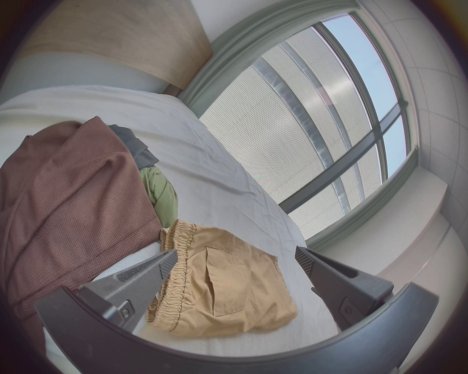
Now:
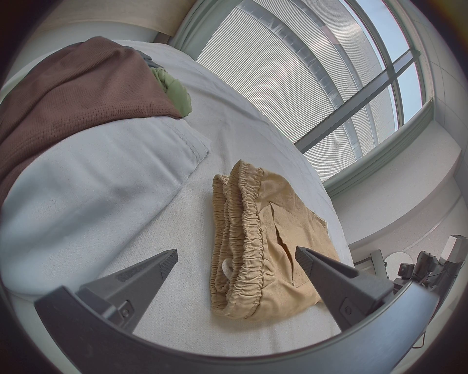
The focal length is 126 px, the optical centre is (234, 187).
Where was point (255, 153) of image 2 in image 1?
hidden
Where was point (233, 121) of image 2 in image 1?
[217, 208]
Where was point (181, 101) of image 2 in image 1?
[167, 215]
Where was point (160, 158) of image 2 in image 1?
hidden
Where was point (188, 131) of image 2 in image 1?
hidden
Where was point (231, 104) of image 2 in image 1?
[220, 182]
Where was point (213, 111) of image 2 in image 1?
[200, 201]
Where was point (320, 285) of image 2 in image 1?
on the gripper
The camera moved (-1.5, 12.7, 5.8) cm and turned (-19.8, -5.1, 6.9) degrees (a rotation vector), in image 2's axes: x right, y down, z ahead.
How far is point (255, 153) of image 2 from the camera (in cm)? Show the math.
Match in image 1: hidden, so can't triangulate
Estimated depth: about 32.9 cm
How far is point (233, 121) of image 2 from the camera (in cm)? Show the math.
Match in image 1: (217, 208)
Lens distortion: too large to triangulate
Estimated depth: about 35.5 cm
